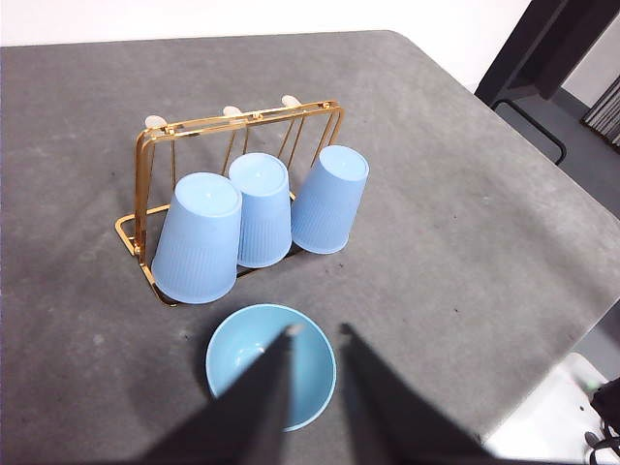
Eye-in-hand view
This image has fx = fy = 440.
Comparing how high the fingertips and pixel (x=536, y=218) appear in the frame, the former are lower.
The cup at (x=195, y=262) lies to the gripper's left.
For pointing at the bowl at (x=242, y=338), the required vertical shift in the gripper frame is down.
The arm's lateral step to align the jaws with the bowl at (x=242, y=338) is 75 millimetres left.
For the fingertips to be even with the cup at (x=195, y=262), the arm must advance 252 millimetres.
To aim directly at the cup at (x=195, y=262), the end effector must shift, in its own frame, down.
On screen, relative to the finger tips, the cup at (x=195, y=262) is higher.
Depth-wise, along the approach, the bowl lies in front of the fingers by 267 millimetres.
